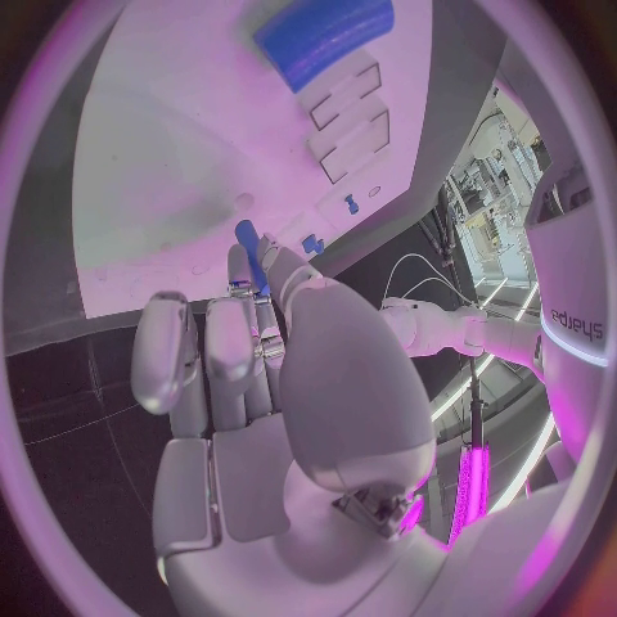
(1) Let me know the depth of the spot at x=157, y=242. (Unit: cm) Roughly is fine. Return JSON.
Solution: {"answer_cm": 12}
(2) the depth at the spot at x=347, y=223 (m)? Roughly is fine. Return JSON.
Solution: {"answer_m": 0.30}
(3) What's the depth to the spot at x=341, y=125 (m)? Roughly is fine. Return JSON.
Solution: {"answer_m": 0.10}
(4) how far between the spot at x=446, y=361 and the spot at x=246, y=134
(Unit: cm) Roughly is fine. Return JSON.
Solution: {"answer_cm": 146}
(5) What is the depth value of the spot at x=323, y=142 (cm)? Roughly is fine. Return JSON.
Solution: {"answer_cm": 11}
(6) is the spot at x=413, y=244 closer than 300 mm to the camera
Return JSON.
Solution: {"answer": false}
